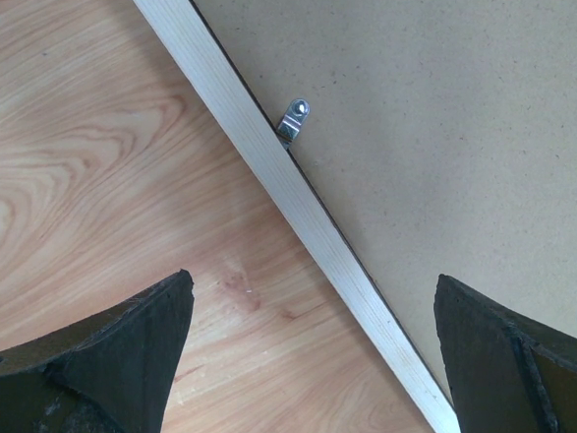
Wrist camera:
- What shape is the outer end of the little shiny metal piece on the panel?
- Rounded
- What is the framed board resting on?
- A wood-grain surface
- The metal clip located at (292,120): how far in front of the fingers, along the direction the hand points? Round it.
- approximately 3 inches
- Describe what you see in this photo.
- A framed board with a plain grey-beige panel lies on a light wood-grain surface, its pale frame edge running diagonally across the view. A small shiny metal piece is attached near the inner edge of the frame. Two dark gripper fingers reach in from the bottom corners.
